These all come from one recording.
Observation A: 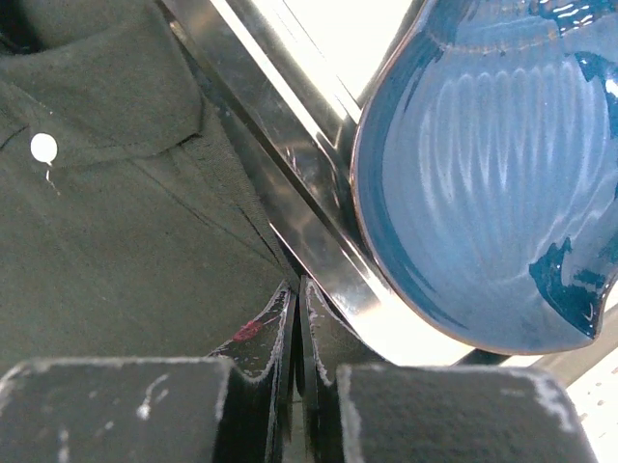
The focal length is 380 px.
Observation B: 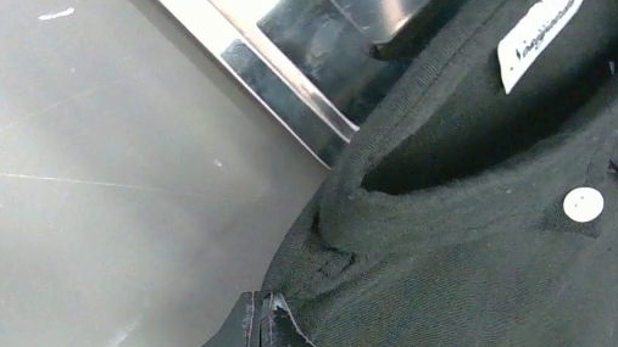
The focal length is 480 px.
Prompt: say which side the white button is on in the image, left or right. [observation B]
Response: right

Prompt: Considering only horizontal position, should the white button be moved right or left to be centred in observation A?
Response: right

